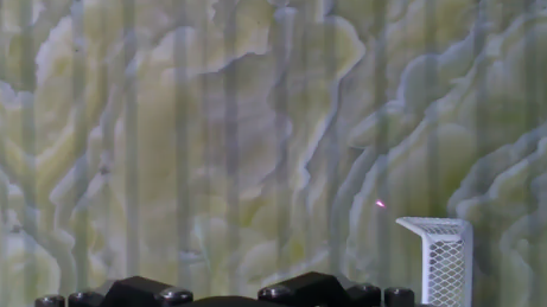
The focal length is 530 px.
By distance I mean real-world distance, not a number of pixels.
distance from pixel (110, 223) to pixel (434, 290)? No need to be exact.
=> 0.24 m
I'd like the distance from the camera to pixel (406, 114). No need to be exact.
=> 0.44 m
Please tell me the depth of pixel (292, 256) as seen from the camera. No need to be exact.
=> 0.43 m
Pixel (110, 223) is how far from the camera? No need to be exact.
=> 0.42 m
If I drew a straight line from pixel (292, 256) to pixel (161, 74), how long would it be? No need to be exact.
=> 0.18 m
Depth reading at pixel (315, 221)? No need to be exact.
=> 0.44 m
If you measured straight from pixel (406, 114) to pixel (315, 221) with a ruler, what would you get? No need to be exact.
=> 0.11 m
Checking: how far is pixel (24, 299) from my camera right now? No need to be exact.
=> 0.42 m
